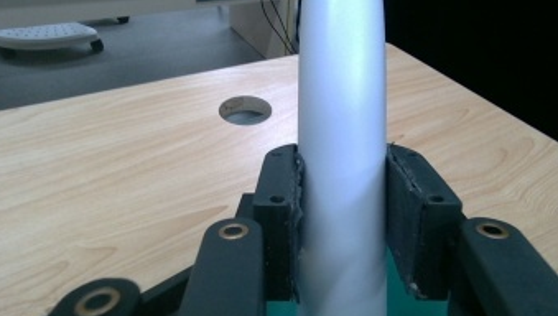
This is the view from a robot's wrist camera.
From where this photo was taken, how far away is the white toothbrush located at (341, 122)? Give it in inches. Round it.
Roughly 4 in
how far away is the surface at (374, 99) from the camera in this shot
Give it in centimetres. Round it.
Roughly 9 cm
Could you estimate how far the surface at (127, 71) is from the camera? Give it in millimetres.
Roughly 1483 mm
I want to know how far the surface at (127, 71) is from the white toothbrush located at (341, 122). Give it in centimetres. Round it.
Roughly 156 cm
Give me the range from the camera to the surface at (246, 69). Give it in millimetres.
Roughly 396 mm
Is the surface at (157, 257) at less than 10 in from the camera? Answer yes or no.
Yes
